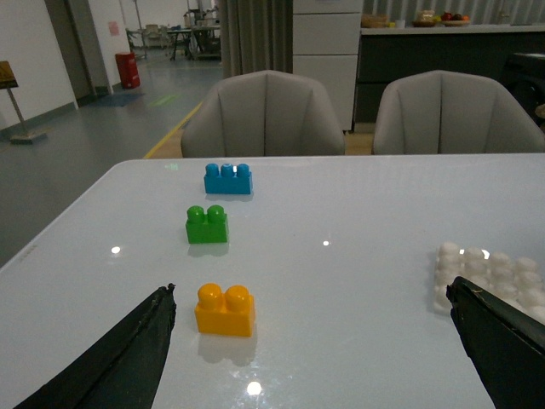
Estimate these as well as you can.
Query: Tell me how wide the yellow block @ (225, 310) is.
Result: about 6.7 centimeters
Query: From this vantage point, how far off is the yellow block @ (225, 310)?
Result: about 37.7 centimeters
